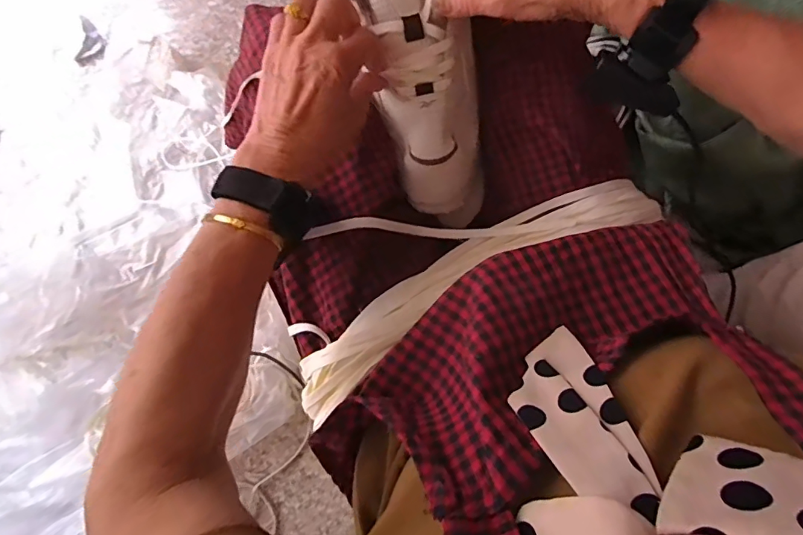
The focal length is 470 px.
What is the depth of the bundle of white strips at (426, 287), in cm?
40.3
